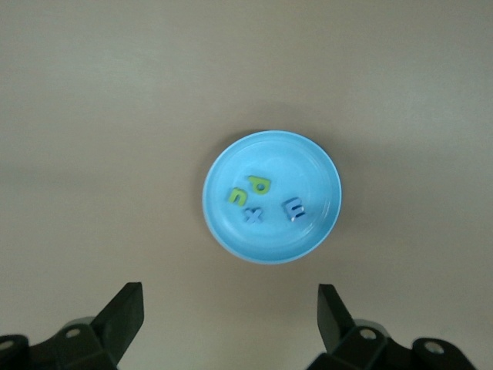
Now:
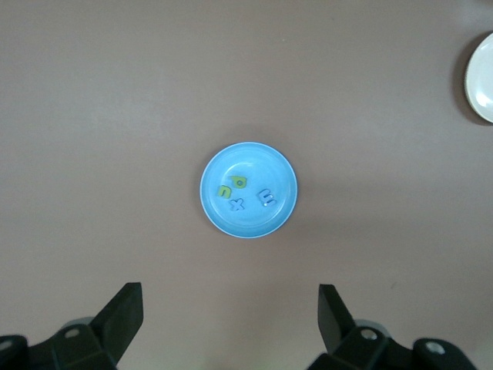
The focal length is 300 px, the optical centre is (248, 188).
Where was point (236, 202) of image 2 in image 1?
[253, 212]
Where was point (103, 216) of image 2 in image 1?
[68, 214]
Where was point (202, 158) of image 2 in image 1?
[211, 146]
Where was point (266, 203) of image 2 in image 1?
[294, 217]
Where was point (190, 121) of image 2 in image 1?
[197, 91]
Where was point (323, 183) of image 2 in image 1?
[376, 196]
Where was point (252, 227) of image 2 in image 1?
[271, 248]
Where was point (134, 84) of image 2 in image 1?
[116, 26]
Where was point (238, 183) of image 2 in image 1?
[258, 186]
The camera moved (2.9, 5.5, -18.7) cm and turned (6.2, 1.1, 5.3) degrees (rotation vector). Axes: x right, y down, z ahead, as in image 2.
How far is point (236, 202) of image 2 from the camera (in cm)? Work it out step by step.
Match in image 1: (253, 212)
Lens distortion: small
Corrected for the turn = (253, 212) rotated by (-6.2, -1.1, -5.3) degrees = (251, 245)
Parallax in y = 245 - 202 = 43 px
Pixels from centre = 245 - 188 = 57 px
Depth = (focal length × move down - pixels from centre × move ahead) / parallax = (300 × 5.5 - 57 × (-18.7)) / 43 = (1650 - (-1065.9)) / 43 = 2715.9 / 43 = 63.2 cm
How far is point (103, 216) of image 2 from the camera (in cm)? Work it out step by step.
Match in image 1: (68, 214)
Lens distortion: small
Corrected for the turn = (68, 214) rotated by (-6.2, -1.1, -5.3) degrees = (61, 265)
Parallax in y = 265 - 216 = 49 px
Pixels from centre = 265 - 188 = 77 px
Depth = (focal length × move down - pixels from centre × move ahead) / parallax = (300 × 5.5 - 77 × (-18.7)) / 49 = (1650 - (-1439.9)) / 49 = 3089.9 / 49 = 63.1 cm
